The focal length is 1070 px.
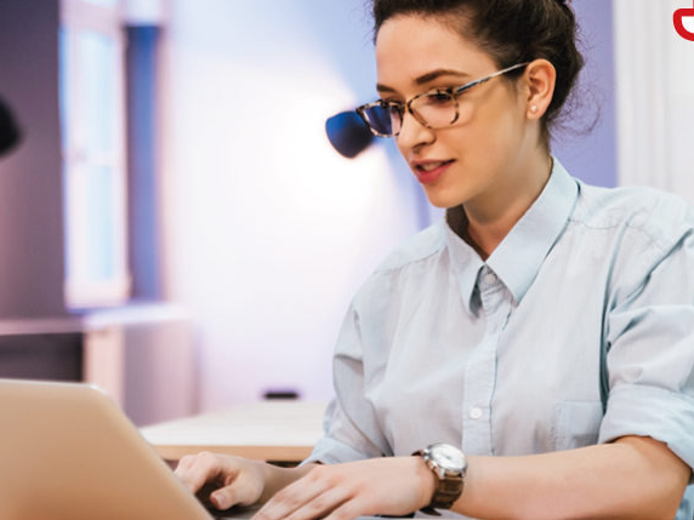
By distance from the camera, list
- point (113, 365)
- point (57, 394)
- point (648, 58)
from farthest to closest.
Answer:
point (113, 365) > point (648, 58) > point (57, 394)

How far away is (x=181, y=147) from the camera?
231 inches

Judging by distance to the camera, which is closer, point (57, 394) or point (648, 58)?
point (57, 394)

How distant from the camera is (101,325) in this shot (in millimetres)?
5128

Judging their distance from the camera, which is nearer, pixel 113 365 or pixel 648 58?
pixel 648 58

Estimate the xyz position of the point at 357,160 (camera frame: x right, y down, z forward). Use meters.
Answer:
(0.05, -0.50, 5.43)

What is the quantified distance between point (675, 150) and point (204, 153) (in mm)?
2608

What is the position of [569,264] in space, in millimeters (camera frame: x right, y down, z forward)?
(272, 6, 1322)

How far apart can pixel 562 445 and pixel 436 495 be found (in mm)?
265

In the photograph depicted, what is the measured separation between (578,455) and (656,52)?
341cm

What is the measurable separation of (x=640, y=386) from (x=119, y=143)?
5.01 metres

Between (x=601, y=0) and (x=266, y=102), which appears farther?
(x=266, y=102)

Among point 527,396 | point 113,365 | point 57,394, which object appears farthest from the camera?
point 113,365

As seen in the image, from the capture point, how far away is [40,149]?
4902mm

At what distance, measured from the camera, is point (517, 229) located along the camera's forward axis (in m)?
1.36

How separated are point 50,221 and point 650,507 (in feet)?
13.8

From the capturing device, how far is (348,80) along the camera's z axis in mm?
5451

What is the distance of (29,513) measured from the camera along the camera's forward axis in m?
0.97

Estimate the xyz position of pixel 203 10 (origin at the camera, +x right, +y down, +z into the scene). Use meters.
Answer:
(-0.78, -1.36, 5.81)

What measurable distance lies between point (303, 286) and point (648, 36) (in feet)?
7.14

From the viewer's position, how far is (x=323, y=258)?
18.0 ft

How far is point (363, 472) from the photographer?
1.00 metres

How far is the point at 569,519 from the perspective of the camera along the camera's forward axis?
1083mm
